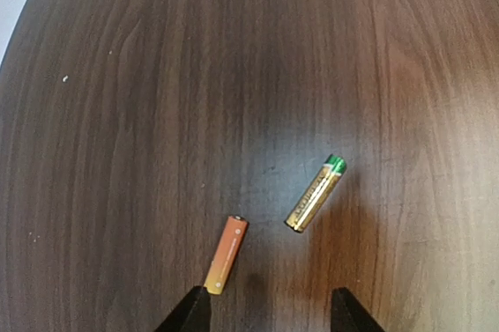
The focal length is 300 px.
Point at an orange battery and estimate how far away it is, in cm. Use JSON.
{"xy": [236, 226], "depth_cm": 14.8}
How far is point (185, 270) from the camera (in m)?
0.16
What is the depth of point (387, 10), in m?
0.17
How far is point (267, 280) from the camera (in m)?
0.15
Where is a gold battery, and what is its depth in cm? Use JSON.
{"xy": [328, 176], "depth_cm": 14.3}
